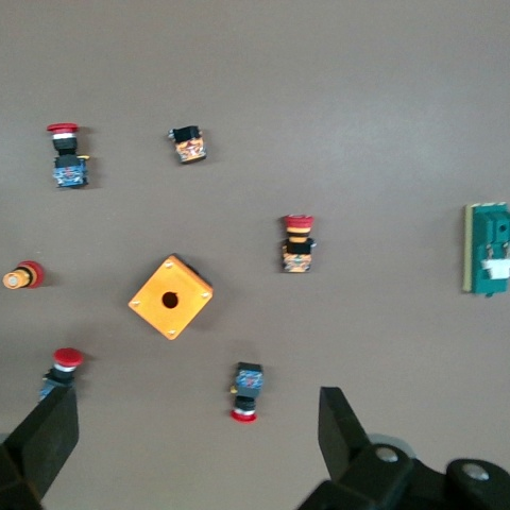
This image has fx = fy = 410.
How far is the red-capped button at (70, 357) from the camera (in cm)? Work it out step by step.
Physical span ≈ 3.7 cm
Edge pixels: (54, 357), (83, 357)
Span in pixels = 83 − 54 = 29 px
Distance = focal length × physical span / span in pixels = 410 × 3.7 / 29 = 52.3 cm
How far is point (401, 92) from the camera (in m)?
0.533
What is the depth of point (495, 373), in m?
0.597
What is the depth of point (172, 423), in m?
0.600
